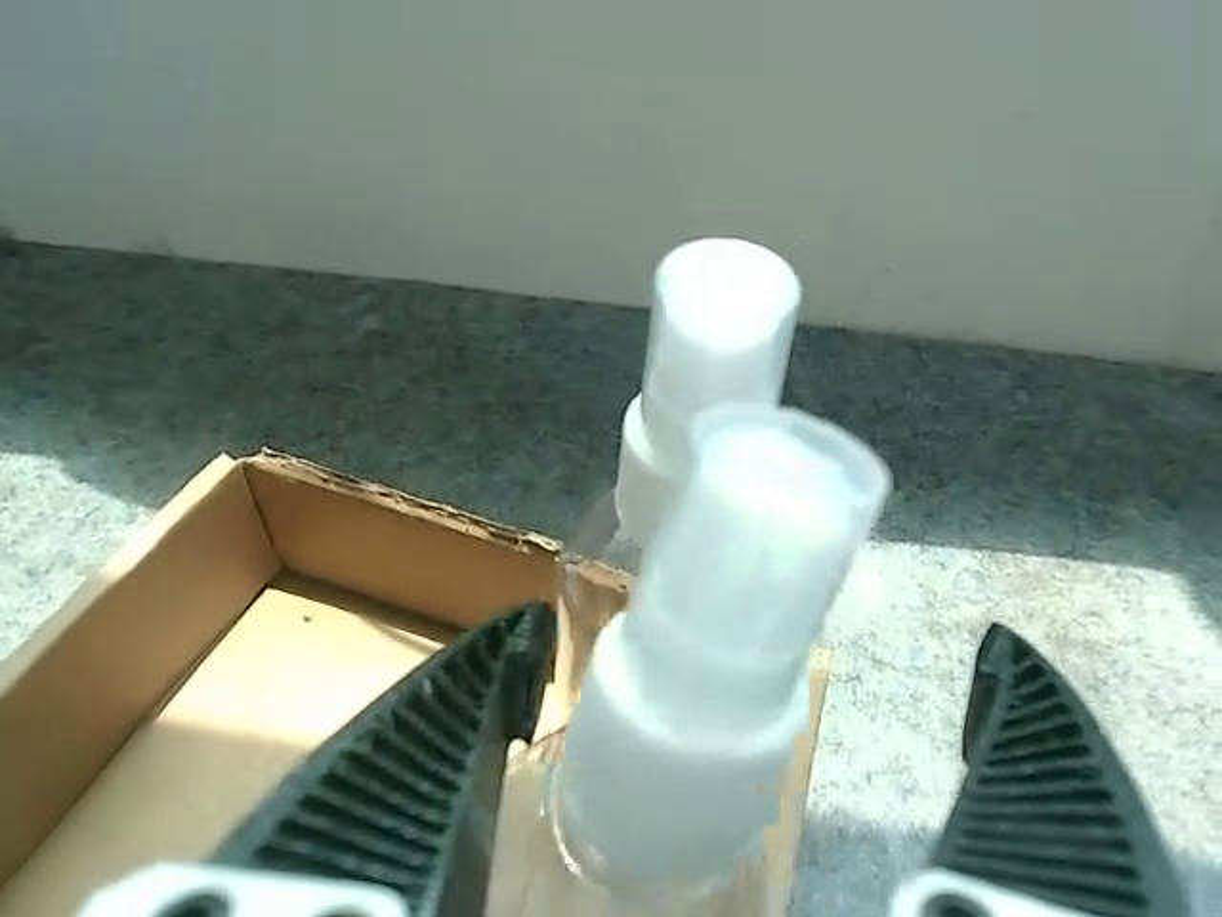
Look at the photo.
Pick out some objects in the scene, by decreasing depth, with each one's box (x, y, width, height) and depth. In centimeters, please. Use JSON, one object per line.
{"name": "brown cardboard box", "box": [0, 453, 829, 464], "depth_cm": 22.9}
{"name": "clear bottle white cap", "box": [617, 239, 185, 294], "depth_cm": 9.9}

